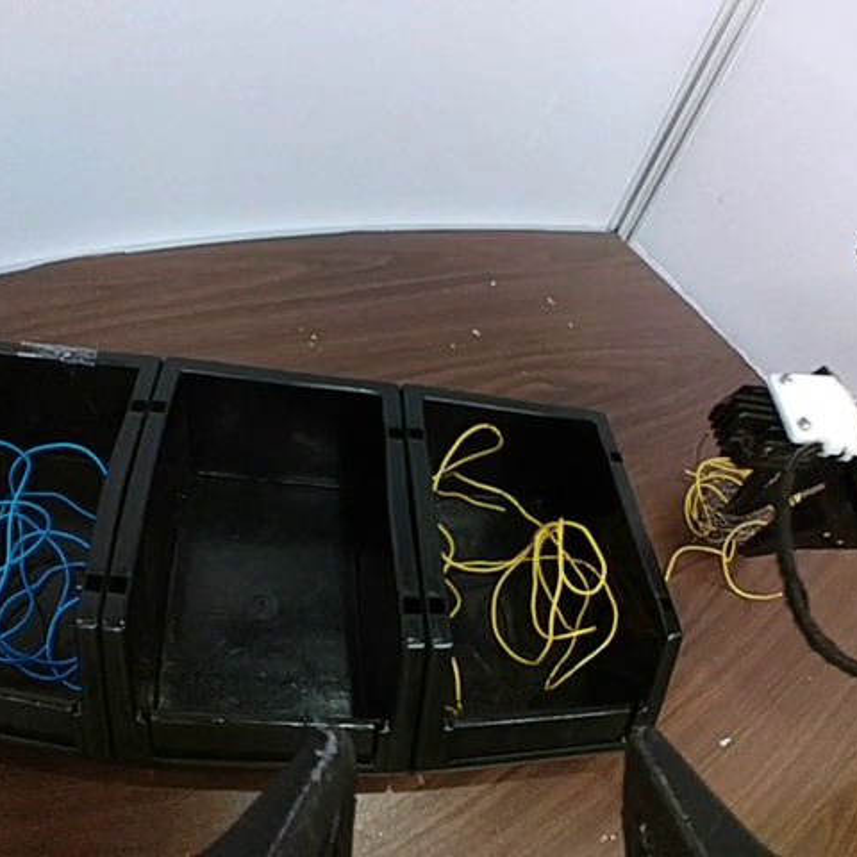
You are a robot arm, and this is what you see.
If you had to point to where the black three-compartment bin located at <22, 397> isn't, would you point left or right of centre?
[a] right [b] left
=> [a] right
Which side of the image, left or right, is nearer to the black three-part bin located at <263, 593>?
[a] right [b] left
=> [b] left
